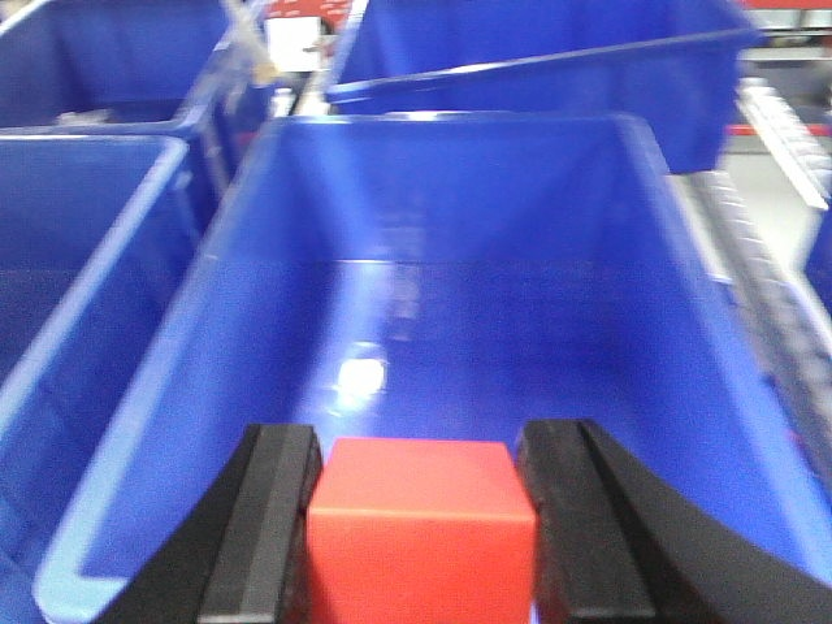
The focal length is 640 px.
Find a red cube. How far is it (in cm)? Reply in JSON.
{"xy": [423, 533], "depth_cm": 9.0}
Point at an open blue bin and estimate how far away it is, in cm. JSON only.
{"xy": [455, 195], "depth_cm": 60.4}
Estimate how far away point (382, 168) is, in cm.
60.3
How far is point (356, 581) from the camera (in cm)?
9.2
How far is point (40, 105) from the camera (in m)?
1.012
